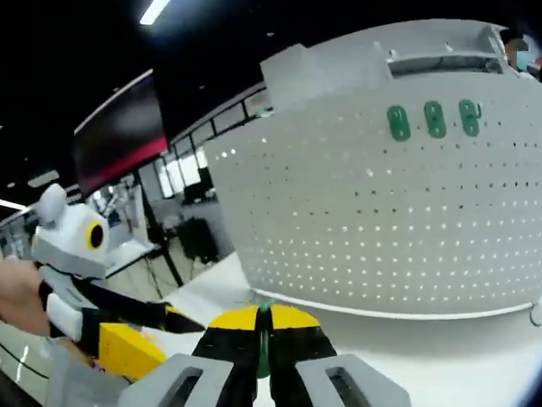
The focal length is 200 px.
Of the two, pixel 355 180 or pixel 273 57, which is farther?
pixel 273 57

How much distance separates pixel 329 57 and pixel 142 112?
2676 mm

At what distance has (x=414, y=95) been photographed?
0.175 meters

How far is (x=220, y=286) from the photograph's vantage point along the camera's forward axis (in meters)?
0.538

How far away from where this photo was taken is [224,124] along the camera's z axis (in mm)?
4251

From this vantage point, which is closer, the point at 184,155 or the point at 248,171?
the point at 248,171

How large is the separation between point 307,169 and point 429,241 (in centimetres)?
20.9

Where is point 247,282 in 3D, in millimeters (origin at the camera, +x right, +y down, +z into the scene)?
(-58, 200, 487)

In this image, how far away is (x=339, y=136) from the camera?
253 millimetres

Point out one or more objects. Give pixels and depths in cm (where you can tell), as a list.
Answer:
- plate [414,223]: 22.6 cm
- green hook assembly [263,348]

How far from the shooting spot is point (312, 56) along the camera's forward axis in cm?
232.5

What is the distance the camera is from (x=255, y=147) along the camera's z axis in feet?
1.106

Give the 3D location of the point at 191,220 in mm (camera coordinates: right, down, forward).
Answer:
(-1057, 229, 2590)

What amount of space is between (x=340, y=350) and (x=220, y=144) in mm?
430

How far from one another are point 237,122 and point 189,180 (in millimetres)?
2037

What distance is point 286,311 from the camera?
0.318 ft

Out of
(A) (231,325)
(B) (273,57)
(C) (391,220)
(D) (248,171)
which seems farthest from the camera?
(B) (273,57)

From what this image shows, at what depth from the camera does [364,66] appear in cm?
200.2
